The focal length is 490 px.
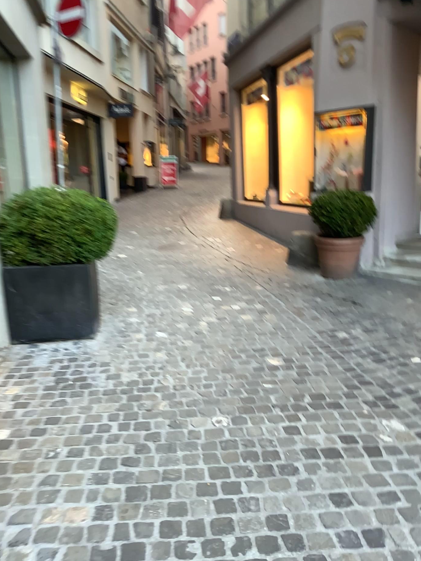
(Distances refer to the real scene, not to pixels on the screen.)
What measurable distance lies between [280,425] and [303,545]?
85 cm

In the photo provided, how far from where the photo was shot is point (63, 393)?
9.38ft

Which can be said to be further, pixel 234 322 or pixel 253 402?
pixel 234 322

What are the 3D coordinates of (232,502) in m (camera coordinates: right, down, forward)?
(0.09, 0.89, 1.94)

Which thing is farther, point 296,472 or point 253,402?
point 253,402

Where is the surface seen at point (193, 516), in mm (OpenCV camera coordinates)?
(-64, 903, 1861)

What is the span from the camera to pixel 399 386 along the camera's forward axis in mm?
2927

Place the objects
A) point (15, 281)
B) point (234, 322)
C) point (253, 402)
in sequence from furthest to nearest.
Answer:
1. point (234, 322)
2. point (15, 281)
3. point (253, 402)

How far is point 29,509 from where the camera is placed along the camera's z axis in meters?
1.90

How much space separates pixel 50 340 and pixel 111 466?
174cm

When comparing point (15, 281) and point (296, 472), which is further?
point (15, 281)

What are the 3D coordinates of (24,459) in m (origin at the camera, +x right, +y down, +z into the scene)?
(-0.84, 0.81, 2.21)

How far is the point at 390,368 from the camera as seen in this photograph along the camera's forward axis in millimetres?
3201

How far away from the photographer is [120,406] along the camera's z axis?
2.71 m

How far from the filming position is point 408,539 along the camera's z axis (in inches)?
68.3

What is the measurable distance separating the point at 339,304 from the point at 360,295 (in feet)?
1.17

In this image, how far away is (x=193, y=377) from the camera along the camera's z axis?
3.11 metres

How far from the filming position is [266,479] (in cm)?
209

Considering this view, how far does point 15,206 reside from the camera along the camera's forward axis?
143 inches

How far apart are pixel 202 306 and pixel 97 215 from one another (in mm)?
1258

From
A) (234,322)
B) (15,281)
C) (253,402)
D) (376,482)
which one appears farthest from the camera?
(234,322)

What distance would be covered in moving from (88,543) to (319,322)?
2.70 metres

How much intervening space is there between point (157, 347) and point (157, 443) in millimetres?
1259
